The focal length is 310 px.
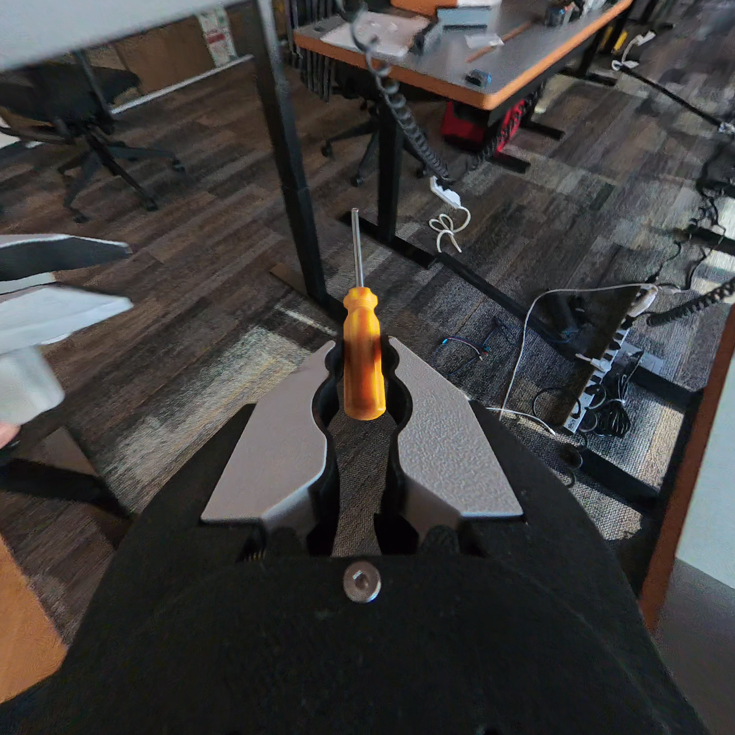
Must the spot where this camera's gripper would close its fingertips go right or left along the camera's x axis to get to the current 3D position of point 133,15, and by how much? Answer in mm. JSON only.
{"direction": "left", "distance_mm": 217}

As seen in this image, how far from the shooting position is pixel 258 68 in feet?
2.306

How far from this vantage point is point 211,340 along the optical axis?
1.280 metres

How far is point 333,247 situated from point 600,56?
323.1 centimetres

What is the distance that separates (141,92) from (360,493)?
3.356m

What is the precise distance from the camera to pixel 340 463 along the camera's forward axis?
1031 millimetres

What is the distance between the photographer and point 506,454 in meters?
0.077

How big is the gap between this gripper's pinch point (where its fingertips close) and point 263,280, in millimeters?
1433

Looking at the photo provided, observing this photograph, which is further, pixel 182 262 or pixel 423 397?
pixel 182 262

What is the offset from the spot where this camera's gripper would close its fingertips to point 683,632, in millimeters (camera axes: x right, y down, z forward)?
(317, 278, 155)

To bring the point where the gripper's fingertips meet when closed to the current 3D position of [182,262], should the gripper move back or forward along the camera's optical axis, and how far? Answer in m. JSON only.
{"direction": "forward", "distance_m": 1.349}

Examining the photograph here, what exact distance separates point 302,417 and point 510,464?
56mm

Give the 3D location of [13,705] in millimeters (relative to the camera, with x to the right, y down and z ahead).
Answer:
(-398, 380, 347)

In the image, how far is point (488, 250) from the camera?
1531mm

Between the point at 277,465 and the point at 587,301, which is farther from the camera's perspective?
the point at 587,301

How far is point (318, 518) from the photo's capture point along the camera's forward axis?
7.5 cm

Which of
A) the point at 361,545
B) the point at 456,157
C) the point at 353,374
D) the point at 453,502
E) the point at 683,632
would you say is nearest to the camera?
the point at 453,502

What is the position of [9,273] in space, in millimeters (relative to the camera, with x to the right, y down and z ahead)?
(-173, -45, 149)

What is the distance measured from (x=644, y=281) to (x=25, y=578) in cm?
250.2

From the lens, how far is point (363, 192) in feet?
5.812

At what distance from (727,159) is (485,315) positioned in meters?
2.083

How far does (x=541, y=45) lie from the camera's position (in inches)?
38.50

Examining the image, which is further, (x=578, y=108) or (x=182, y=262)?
(x=578, y=108)

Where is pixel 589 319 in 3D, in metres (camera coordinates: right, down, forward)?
(0.933, -0.203, 1.295)

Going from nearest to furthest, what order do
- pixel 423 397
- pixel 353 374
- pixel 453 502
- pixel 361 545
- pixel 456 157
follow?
pixel 453 502
pixel 423 397
pixel 353 374
pixel 361 545
pixel 456 157

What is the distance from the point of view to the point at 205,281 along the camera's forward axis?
4.732ft
